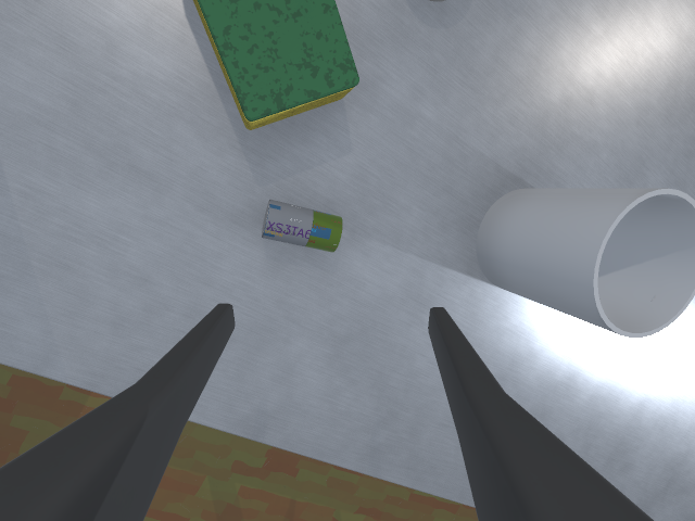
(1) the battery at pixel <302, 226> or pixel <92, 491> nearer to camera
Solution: Pixel <92, 491>.
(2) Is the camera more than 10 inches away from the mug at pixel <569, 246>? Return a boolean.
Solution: False
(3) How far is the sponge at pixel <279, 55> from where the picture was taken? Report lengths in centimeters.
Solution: Roughly 19.8 centimeters.
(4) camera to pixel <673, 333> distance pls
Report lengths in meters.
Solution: Roughly 0.389 meters.
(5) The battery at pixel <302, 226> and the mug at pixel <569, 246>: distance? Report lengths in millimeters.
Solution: Roughly 163 millimeters.
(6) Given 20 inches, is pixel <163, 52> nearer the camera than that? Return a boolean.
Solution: True
